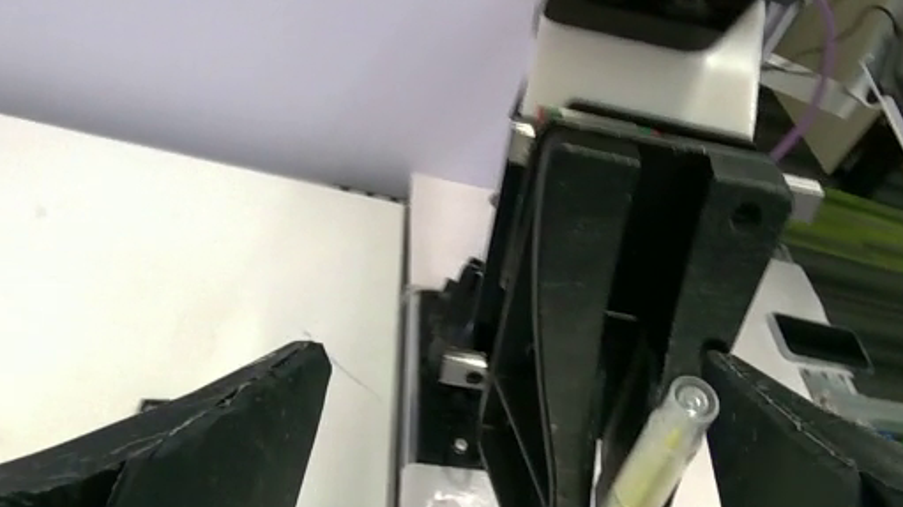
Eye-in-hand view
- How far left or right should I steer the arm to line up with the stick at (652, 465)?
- 2.7 centimeters to the right.
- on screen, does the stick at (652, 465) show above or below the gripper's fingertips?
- Below.
